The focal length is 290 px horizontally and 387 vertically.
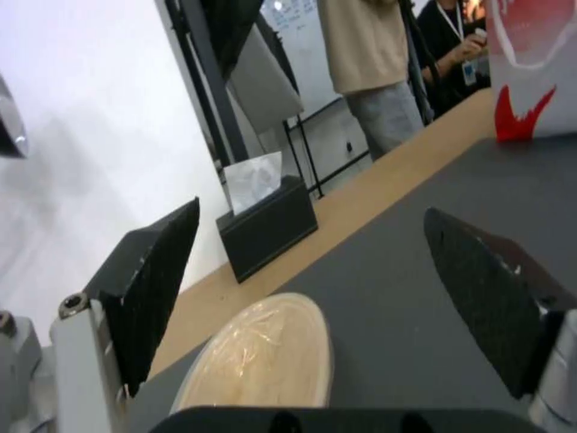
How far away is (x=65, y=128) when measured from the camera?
63.7 cm

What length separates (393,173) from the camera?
717 millimetres

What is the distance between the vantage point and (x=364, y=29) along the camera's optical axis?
1.281 m

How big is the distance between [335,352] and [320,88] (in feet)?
8.805

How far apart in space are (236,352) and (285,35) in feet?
8.814

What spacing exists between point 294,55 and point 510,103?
7.908 feet

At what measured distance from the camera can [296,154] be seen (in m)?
2.852

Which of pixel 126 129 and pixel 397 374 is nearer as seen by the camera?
pixel 397 374

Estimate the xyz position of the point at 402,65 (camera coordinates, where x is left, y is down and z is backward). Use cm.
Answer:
(-52.5, -52.6, -133.9)

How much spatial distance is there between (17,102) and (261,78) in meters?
1.354

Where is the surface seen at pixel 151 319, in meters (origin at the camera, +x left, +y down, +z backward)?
(0.042, 0.023, -0.090)

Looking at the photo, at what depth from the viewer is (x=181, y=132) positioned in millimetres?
708

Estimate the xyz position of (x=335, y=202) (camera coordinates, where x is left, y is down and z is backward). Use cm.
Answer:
(-11.6, -2.8, -73.6)

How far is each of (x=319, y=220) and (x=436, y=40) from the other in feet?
5.655

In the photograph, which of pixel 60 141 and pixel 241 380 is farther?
pixel 60 141

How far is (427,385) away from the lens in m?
0.262

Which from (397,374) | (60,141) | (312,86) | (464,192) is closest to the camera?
(397,374)

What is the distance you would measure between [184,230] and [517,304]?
0.353ft

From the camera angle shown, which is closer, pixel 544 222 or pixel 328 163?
pixel 544 222

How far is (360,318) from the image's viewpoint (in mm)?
368

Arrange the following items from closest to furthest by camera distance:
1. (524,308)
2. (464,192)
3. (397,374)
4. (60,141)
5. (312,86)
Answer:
1. (524,308)
2. (397,374)
3. (464,192)
4. (60,141)
5. (312,86)

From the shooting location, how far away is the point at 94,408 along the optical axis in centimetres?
5.6

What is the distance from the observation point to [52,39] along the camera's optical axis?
613 millimetres
